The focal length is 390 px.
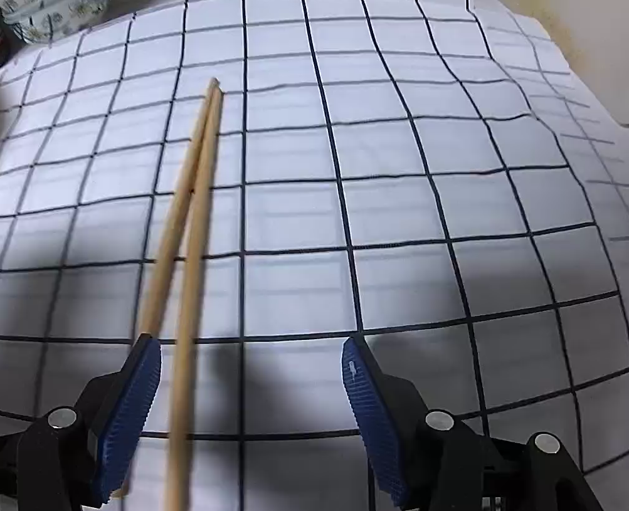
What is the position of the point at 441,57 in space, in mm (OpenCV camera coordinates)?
(99, -143, 248)

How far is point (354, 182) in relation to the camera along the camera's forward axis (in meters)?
0.19

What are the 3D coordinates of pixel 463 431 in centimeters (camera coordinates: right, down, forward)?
(3.5, 3.9, 7.6)

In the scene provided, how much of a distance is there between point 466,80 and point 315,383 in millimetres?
215

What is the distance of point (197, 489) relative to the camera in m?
0.12

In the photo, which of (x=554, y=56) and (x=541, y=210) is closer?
(x=541, y=210)

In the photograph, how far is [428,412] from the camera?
0.08 meters

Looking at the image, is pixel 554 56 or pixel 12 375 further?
pixel 554 56

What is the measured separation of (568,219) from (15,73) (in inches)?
17.08

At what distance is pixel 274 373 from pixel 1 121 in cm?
29.6

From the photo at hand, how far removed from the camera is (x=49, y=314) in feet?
0.50

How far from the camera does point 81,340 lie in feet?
0.48

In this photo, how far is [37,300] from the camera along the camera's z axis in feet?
0.51

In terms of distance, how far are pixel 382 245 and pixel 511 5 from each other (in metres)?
0.34

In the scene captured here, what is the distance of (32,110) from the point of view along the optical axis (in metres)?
0.23

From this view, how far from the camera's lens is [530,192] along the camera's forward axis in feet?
0.60

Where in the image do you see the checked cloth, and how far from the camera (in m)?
(406, 204), 0.182 m

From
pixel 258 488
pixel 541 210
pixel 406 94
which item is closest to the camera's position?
pixel 258 488
